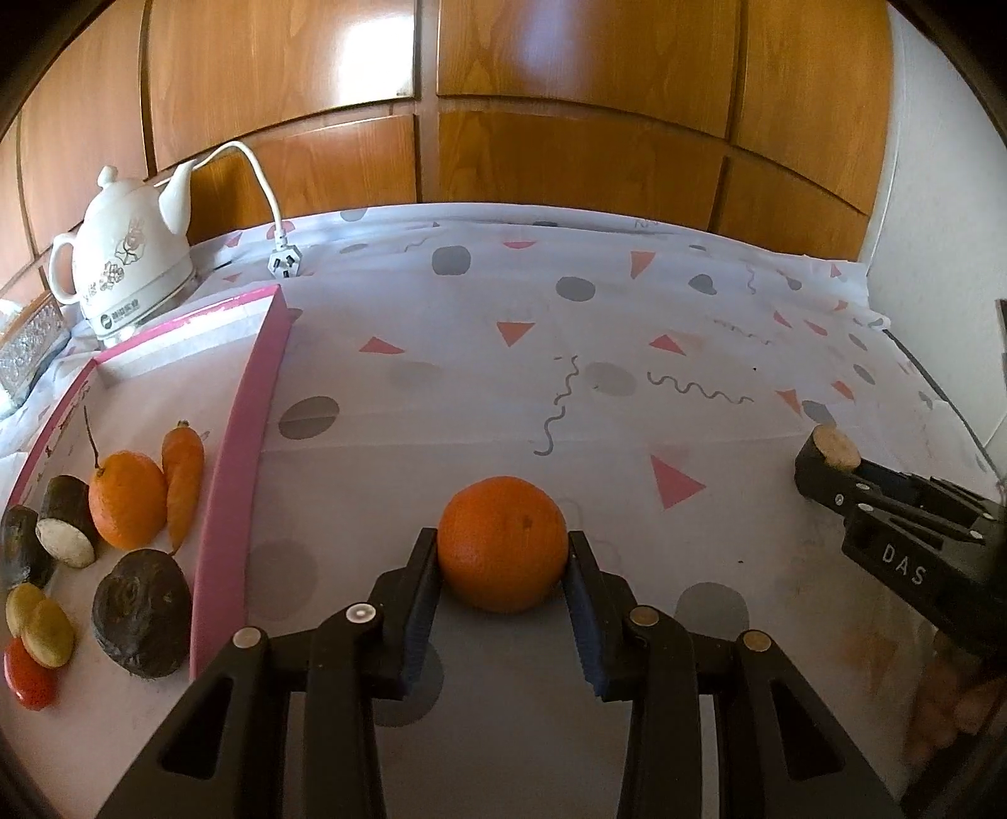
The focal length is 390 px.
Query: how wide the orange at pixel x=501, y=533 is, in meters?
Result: approximately 0.035 m
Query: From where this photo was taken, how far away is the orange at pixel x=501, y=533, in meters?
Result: approximately 0.094 m
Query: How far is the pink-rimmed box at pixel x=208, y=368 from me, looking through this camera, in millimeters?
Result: approximately 186 mm
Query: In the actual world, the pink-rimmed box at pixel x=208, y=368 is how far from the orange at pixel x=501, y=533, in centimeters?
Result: approximately 21.4 cm
